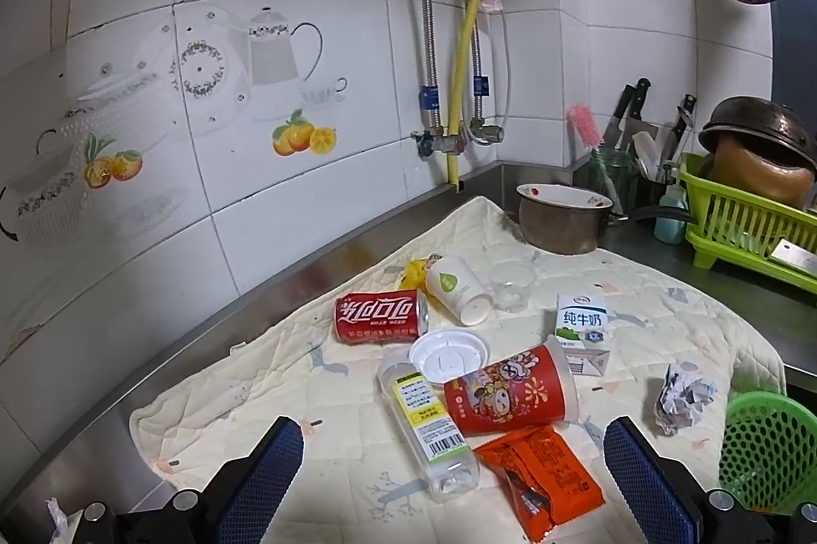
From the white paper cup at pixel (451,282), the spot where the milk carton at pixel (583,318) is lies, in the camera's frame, 16 cm to the right, 5 cm down and 6 cm back.
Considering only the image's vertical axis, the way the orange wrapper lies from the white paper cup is down.
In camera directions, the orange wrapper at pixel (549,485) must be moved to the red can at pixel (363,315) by 19 cm to the left, 14 cm up and 16 cm forward.
